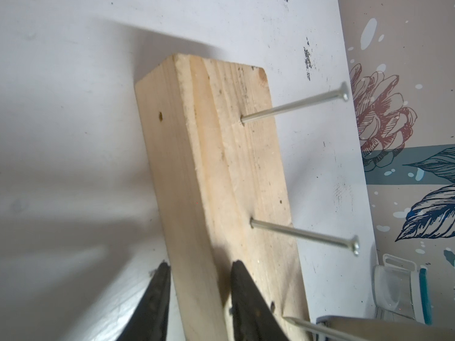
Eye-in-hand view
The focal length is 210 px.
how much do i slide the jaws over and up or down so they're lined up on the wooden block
Needs 0.3 inches right and 1.8 inches up to point at the wooden block.

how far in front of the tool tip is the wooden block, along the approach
0.8 inches ahead.

